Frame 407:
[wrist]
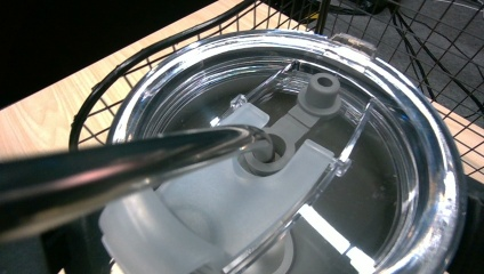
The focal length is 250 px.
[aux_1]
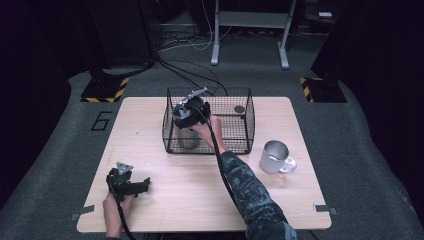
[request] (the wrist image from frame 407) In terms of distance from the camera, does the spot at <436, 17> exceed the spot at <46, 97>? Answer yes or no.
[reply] Yes
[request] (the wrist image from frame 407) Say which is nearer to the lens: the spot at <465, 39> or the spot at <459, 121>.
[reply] The spot at <459, 121>
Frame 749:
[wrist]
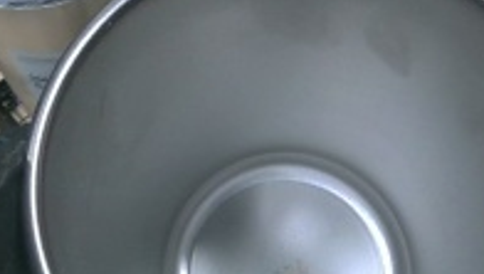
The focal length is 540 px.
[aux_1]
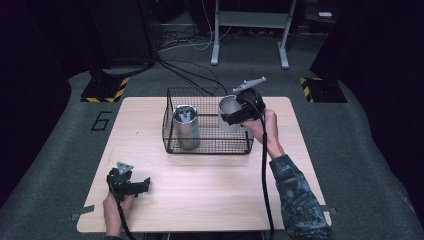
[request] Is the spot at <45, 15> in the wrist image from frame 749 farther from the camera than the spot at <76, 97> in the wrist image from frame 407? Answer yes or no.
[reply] No
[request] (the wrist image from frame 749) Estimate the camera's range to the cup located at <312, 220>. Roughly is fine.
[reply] ~12 centimeters
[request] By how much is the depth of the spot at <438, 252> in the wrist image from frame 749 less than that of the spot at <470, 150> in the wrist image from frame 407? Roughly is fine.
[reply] 14 centimeters
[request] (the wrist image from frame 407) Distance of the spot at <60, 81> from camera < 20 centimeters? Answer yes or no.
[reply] No
